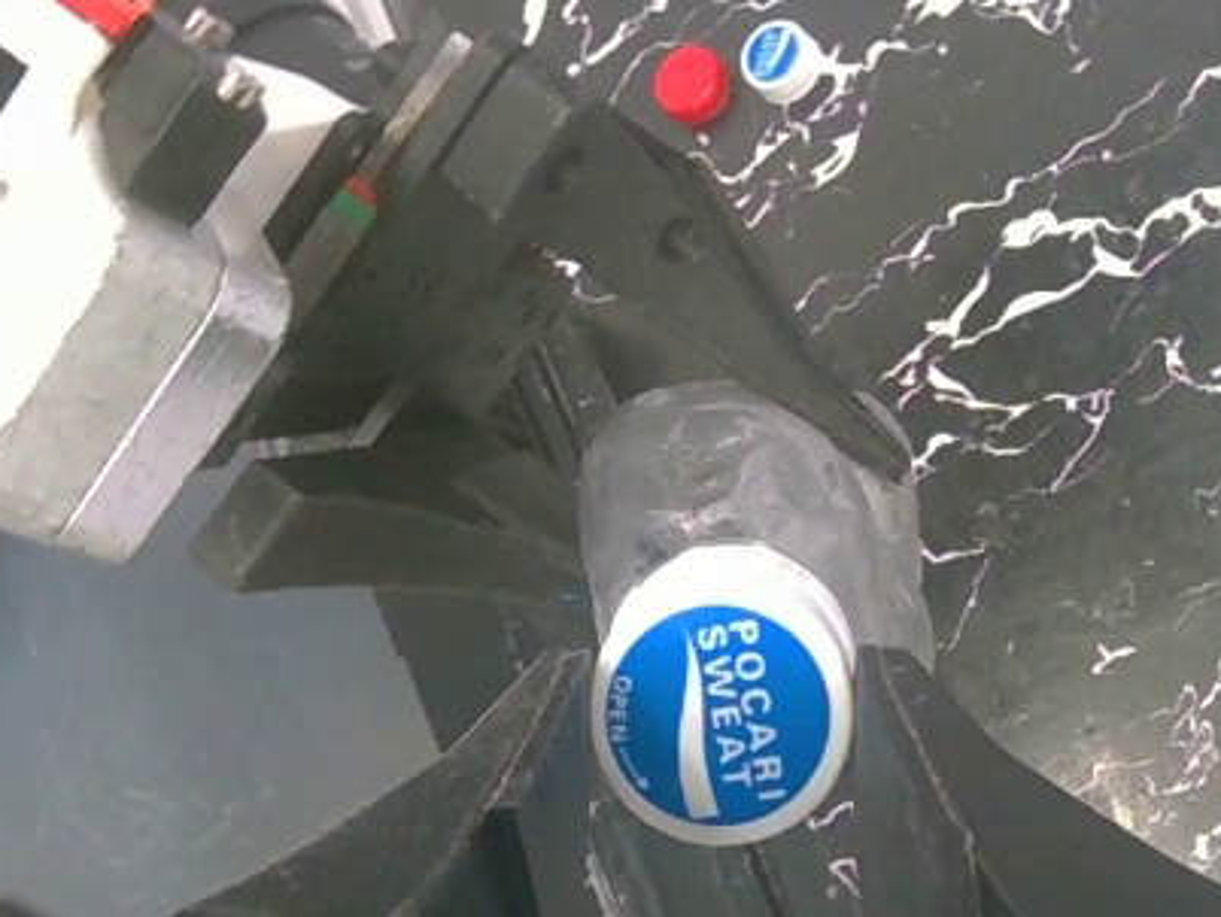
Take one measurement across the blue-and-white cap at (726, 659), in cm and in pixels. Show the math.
Physical size ≈ 3.3 cm
Edge pixels: (712, 846), (735, 546)
Apparent size = √((735 − 712)² + (846 − 546)²) = 301 px
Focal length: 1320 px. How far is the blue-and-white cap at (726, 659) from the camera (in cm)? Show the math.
Distance from the camera = focal length × physical size / apparent size = 1320 × 3.3 / 301 = 14.5 cm
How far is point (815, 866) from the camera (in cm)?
50.5
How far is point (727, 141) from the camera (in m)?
0.559
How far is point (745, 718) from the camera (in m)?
0.142
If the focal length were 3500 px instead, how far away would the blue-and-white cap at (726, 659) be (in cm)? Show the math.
Distance from the camera = focal length × physical size / apparent size = 3500 × 3.3 / 301 = 38.4 cm
